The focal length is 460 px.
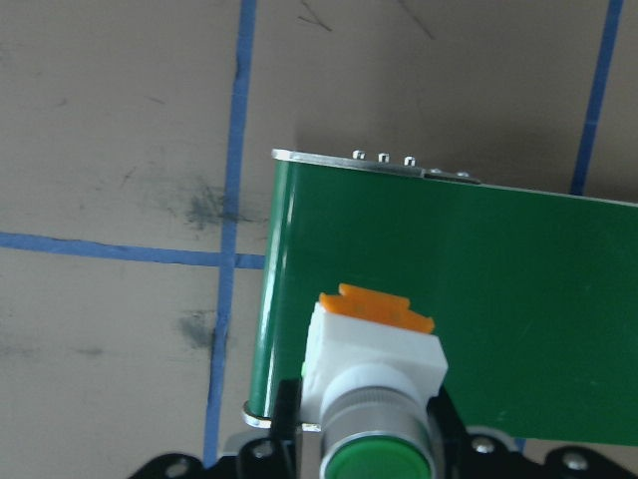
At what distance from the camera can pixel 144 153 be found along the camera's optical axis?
12.14 inches

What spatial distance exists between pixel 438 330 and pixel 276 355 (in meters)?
0.10

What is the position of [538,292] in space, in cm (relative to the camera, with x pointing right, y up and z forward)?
(12.7, -3.3, 27.3)

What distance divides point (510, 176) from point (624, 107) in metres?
0.09

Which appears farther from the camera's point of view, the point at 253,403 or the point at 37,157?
the point at 37,157

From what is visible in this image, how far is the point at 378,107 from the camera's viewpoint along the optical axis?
312 mm

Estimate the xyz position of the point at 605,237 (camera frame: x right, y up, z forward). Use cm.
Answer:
(16.5, 0.0, 27.0)

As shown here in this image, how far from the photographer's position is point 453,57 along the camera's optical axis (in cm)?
30.8

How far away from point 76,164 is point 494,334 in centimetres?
29.0

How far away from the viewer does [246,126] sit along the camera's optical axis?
0.31 m

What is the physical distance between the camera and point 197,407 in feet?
1.13

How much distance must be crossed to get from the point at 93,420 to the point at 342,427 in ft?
1.00

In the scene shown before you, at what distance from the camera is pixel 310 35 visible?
0.30m

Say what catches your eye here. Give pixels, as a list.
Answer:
- button (375,383)

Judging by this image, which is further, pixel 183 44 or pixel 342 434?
pixel 183 44

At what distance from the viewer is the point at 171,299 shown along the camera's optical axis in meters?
0.33

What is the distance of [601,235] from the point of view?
0.883ft

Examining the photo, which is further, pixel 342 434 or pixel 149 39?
pixel 149 39
